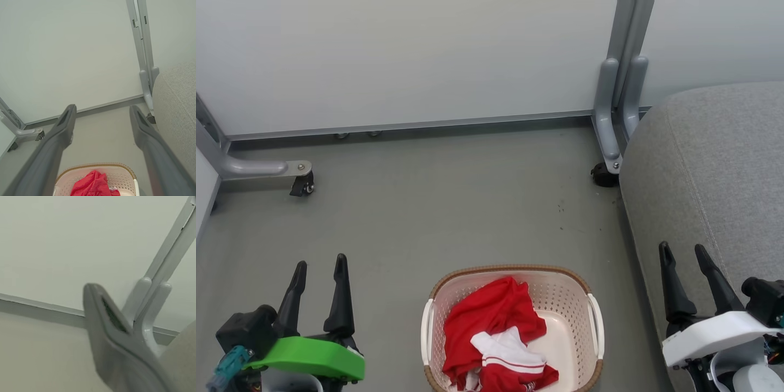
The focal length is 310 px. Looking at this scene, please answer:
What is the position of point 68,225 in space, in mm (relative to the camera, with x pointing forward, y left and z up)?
(789, 72, 173)

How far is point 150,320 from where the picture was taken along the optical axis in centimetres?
102.3

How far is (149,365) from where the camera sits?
0.08m

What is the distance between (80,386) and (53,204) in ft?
1.51

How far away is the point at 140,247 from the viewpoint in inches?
34.82

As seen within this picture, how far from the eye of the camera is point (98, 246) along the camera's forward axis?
0.85 meters

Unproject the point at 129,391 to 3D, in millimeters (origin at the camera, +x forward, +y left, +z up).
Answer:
(78, -7, -22)

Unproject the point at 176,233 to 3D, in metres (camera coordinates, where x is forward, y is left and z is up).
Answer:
(0.894, -0.202, 0.162)

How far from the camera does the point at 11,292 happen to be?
85.4 centimetres

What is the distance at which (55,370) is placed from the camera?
2.689ft

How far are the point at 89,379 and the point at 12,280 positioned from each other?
13.14 inches

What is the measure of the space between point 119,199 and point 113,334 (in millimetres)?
740

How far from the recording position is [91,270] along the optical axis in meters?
0.88

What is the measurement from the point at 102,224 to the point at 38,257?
0.18 metres

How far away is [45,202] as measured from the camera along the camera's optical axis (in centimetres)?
73.5

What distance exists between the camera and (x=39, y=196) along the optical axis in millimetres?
722
